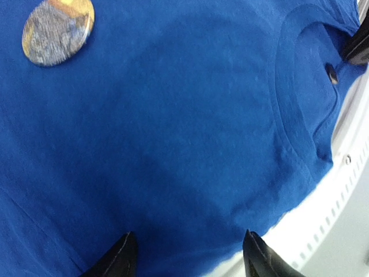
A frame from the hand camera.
* **depth of the brooch @ 57,29:** 7 centimeters
* **pixel 116,39 compared to pixel 282,205, nearer:** pixel 116,39
* **pixel 126,187 distance from viewpoint:** 9 centimeters
* **line length the brooch @ 57,29 to pixel 126,187:** 9 centimeters
* **real distance pixel 344,49 to pixel 116,39:** 20 centimeters
* **pixel 344,49 depth:** 13 centimeters
